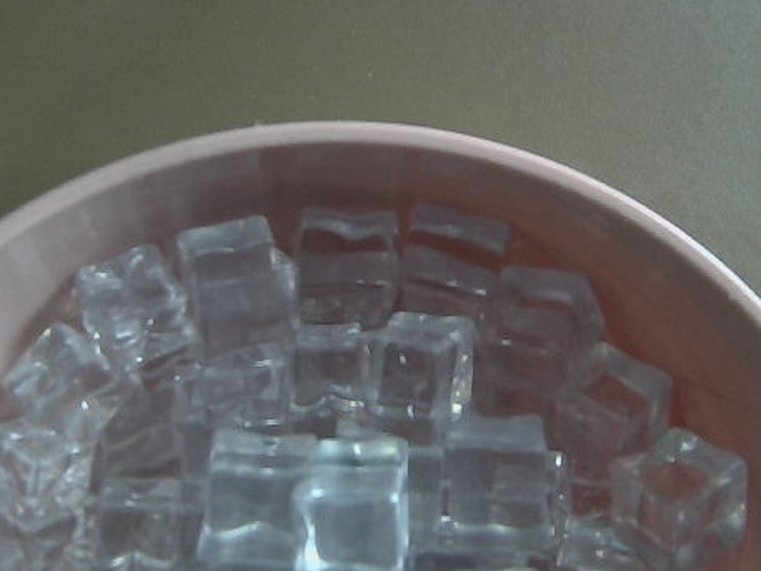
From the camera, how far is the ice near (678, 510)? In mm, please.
173
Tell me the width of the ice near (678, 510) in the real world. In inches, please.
1.3
